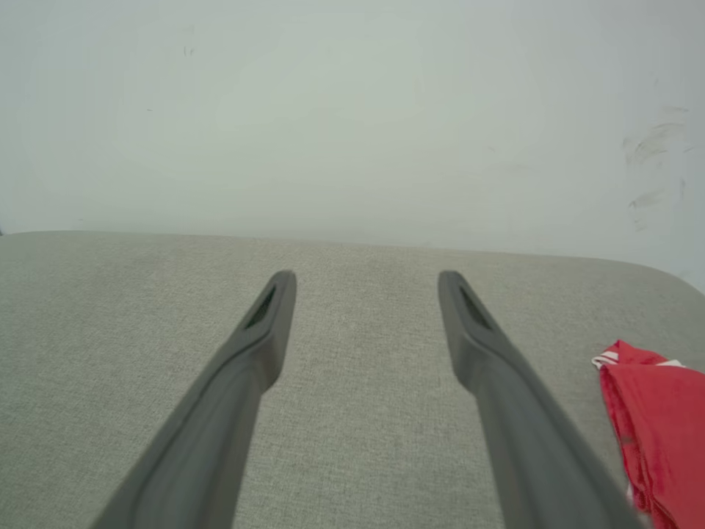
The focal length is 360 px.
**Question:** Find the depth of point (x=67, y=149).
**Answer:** About 72.0 cm

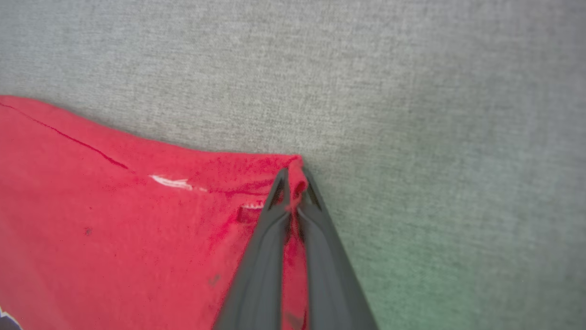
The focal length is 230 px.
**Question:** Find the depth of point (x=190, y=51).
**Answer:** About 11.0 cm

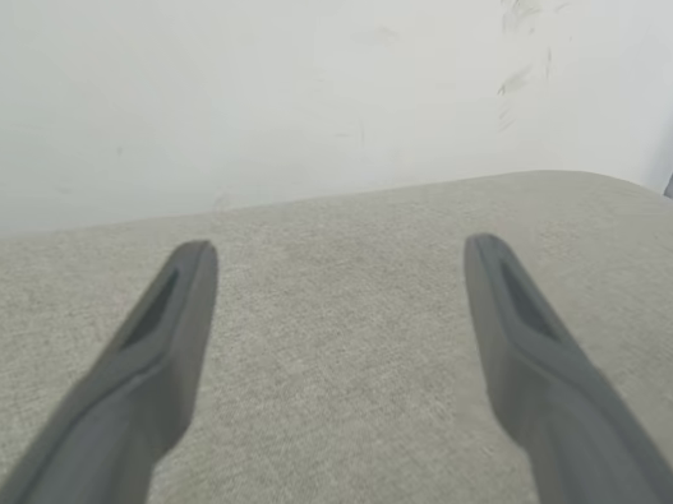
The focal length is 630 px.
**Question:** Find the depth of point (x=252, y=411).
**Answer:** About 21.0 cm

